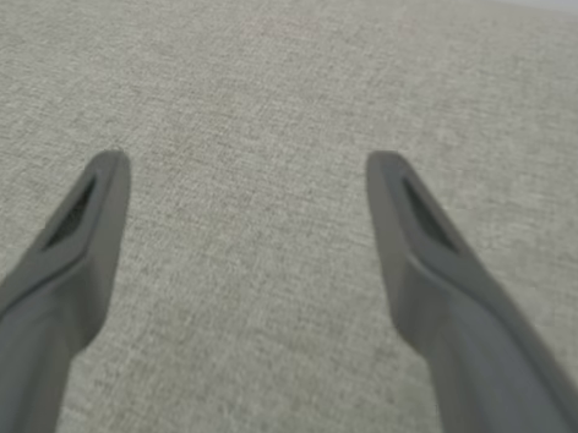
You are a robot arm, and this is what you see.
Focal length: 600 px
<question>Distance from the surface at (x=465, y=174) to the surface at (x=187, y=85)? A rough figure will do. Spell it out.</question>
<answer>Four inches.</answer>
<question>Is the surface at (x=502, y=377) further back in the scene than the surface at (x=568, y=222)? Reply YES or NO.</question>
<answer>NO.</answer>
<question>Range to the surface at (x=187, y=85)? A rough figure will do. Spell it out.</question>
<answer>Nine inches.</answer>
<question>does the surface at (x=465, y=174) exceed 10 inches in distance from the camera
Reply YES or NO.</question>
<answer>NO.</answer>
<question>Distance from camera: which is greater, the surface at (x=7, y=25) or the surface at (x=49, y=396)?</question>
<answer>The surface at (x=7, y=25).</answer>
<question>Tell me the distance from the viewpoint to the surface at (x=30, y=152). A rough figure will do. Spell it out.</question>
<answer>Eight inches.</answer>
